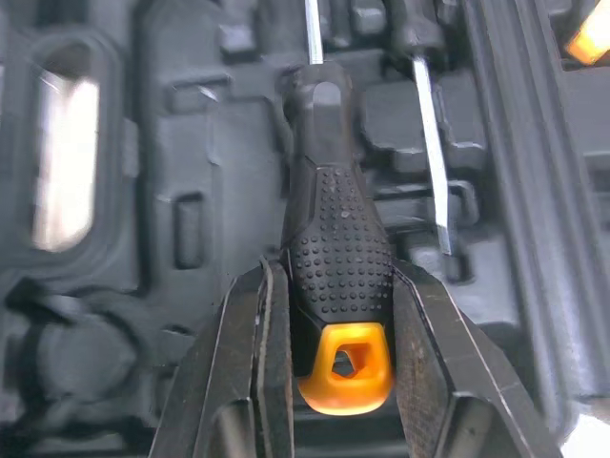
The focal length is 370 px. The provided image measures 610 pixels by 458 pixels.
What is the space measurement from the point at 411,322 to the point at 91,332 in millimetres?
113

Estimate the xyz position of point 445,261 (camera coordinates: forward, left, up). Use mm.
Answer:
(123, -46, -10)

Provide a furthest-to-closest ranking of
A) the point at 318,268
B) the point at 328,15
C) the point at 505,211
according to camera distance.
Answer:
the point at 328,15 > the point at 505,211 > the point at 318,268

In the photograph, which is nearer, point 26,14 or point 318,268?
point 318,268

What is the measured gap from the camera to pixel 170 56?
0.531ft

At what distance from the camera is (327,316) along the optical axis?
7.8cm

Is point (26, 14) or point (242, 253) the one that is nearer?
point (242, 253)

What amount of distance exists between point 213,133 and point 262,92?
30 millimetres

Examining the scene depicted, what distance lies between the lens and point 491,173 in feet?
0.417

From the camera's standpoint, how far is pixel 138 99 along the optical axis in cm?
15.2

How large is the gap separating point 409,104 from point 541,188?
0.053 m

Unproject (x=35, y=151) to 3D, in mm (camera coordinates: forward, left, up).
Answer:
(142, 102, 30)

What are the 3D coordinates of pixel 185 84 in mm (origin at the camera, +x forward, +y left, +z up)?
(161, 51, 63)

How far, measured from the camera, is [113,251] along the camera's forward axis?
13.6cm

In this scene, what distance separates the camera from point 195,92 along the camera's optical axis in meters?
0.160

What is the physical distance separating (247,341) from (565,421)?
9.9cm

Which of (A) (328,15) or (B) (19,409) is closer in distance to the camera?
(B) (19,409)

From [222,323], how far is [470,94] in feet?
0.388

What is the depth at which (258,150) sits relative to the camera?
13.9cm

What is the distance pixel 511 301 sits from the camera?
117 mm

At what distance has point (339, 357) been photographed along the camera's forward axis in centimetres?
8.5

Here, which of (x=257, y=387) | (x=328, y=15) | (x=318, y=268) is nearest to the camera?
(x=257, y=387)

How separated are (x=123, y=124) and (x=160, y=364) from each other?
9.1 centimetres
